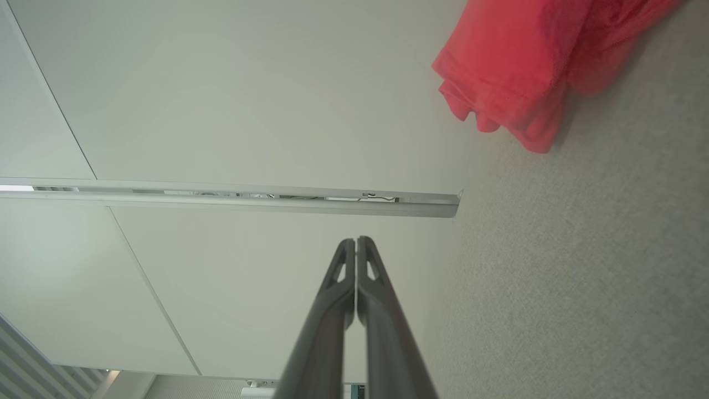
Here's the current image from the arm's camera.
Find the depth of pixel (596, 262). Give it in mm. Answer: ~157 mm
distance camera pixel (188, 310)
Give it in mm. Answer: ~974 mm
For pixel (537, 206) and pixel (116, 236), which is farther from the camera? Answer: pixel (116, 236)
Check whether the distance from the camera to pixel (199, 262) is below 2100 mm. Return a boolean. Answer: true
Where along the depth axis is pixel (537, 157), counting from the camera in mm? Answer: ~220 mm
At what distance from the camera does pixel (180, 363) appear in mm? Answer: ~1125 mm
